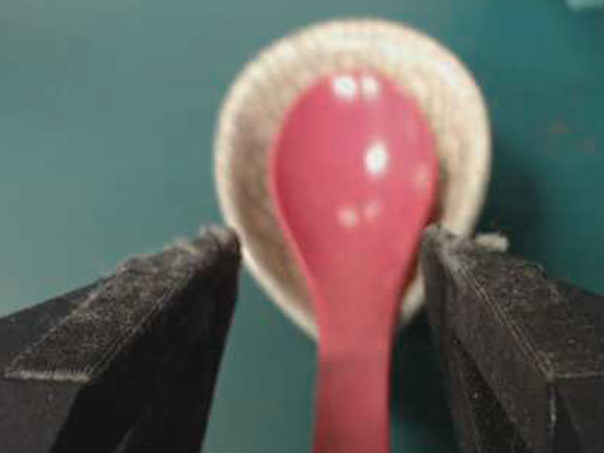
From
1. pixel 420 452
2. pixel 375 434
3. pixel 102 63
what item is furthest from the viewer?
pixel 102 63

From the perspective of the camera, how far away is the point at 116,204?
248mm

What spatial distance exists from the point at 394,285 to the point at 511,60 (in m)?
0.100

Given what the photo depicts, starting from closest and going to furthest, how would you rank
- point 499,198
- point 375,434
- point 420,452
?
1. point 375,434
2. point 420,452
3. point 499,198

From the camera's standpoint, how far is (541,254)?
227mm

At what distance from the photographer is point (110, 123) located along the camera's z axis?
10.42 inches

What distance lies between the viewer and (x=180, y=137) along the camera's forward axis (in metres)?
0.259

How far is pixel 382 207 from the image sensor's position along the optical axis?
0.215m

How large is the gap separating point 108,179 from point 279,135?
0.051m

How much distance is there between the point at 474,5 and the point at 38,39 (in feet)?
0.416

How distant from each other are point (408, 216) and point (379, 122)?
2.7 centimetres

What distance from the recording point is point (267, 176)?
0.736 ft

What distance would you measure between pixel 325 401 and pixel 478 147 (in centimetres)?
7.4

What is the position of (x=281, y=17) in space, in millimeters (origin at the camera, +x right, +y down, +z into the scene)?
(-6, -61, 283)

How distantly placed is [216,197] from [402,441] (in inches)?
3.14

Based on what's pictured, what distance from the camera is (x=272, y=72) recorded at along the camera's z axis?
0.233m

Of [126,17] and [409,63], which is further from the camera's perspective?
[126,17]

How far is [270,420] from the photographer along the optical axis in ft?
0.688

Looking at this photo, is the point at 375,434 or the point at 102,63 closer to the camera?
the point at 375,434

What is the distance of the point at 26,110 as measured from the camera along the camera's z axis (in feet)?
0.887

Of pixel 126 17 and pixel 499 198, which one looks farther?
pixel 126 17

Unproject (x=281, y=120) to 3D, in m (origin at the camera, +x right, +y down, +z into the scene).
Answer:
(-0.005, -0.025, 0.232)

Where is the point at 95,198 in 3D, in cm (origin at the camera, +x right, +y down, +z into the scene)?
(-5.2, -0.7, 25.0)
